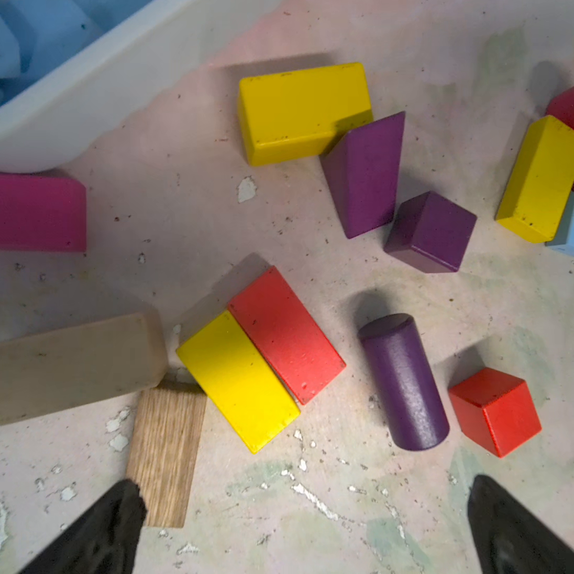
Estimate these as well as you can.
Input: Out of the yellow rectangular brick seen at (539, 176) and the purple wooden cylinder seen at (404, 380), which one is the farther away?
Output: The yellow rectangular brick lies farther out.
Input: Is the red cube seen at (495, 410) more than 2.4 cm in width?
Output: Yes
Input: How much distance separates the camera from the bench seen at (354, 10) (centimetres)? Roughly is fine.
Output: It's 19 cm away.
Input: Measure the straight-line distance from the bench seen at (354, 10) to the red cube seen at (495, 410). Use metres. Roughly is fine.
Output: I get 0.21 m.
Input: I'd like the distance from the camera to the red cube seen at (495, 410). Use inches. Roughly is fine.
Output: The depth is 7 in.
